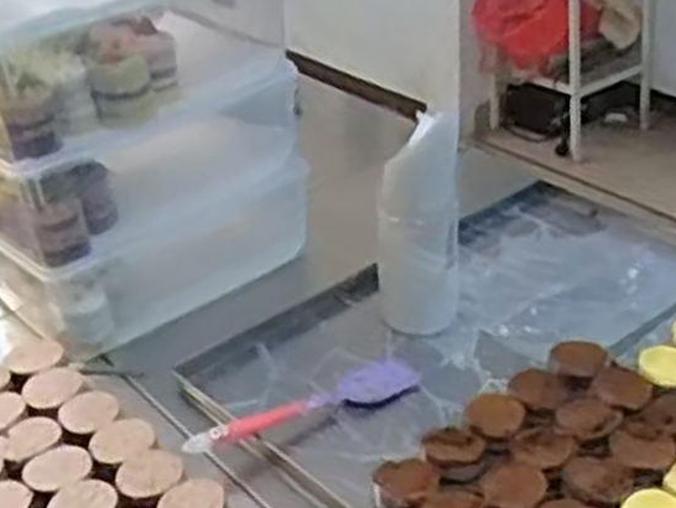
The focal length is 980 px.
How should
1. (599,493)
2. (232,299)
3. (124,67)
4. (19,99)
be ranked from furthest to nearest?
(232,299) → (124,67) → (19,99) → (599,493)

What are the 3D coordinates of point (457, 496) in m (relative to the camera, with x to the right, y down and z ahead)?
(0.099, 0.201, 0.804)

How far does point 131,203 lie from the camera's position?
1.08m

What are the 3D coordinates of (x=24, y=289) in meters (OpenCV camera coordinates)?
(-0.363, 0.042, 1.152)

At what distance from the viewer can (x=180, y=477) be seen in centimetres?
84.0

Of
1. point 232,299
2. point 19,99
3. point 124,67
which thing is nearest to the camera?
point 19,99

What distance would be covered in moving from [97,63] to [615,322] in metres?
0.63

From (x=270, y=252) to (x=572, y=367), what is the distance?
40.9 centimetres

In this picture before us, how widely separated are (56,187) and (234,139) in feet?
0.73

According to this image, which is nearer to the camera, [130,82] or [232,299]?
[130,82]

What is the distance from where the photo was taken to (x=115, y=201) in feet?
3.52

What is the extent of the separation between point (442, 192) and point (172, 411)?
0.37 m

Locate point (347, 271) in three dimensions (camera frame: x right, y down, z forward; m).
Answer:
(0.012, 0.023, 1.212)

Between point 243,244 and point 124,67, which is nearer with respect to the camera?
point 124,67

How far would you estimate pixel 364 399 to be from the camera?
995 millimetres

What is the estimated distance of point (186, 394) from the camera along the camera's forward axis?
1025mm

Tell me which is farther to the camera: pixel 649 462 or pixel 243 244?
pixel 243 244

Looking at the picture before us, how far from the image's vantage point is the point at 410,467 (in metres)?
0.84

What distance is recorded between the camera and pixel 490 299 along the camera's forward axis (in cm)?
114.3

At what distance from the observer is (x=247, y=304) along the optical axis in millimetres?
1172

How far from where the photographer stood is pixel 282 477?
3.023ft

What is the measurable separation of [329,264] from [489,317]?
0.22 m

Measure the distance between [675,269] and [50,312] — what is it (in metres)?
0.72
